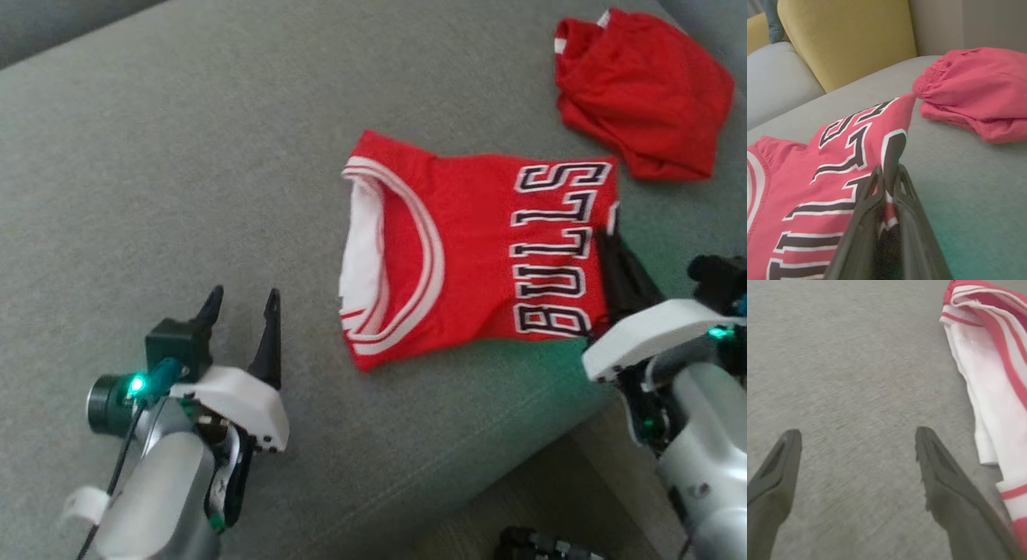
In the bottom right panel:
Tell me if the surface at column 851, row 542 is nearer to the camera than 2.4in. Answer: nope
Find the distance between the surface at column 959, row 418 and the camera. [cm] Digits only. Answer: 17.4
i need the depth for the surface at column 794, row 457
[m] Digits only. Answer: 0.092
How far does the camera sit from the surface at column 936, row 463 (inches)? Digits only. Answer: 3.4
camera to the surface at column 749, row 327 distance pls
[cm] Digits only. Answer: 17.3
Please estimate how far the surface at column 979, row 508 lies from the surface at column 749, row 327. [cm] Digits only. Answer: 16.8
